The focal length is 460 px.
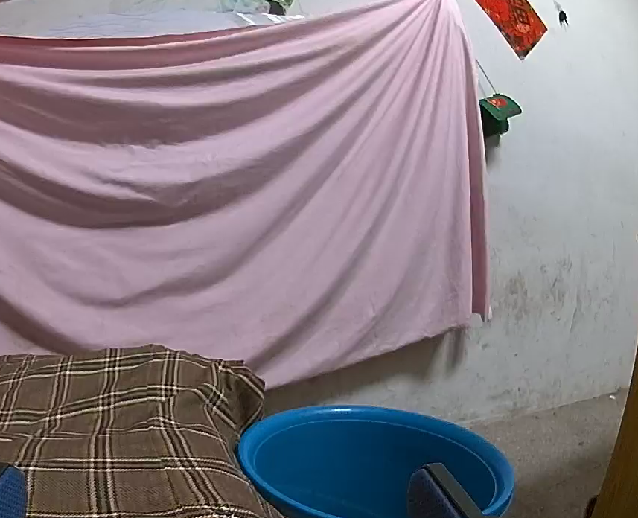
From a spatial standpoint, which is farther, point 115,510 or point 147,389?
point 147,389

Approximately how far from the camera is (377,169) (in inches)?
49.18

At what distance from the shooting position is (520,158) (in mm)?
1531

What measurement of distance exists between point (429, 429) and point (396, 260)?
2.589 feet

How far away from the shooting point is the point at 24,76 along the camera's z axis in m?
0.88

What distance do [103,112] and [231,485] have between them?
98.0cm

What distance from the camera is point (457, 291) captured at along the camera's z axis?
1320 millimetres

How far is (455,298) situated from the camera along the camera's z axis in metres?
1.32

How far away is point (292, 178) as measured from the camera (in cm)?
117.2

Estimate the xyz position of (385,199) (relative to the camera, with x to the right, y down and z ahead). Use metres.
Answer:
(0.185, -0.164, 1.249)

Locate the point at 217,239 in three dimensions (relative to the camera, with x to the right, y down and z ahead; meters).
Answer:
(-0.243, -0.050, 1.094)

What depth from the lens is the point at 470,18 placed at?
1.45 metres

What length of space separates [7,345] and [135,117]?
2.044 feet

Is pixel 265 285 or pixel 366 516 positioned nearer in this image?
pixel 366 516

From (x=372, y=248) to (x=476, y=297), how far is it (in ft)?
1.24

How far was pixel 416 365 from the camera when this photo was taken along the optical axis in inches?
54.73

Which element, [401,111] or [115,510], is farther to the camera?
[401,111]

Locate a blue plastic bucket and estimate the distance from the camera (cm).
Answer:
(373,507), 50.0 cm
